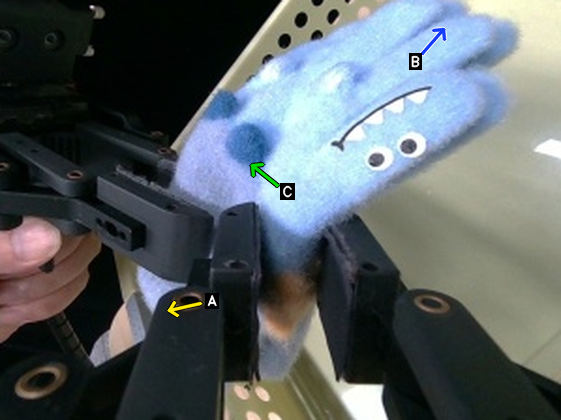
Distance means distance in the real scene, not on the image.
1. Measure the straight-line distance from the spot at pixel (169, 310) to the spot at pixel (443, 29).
roughly 8.0cm
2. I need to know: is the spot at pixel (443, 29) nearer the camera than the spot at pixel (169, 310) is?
no
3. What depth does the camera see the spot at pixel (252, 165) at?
roughly 10.4cm
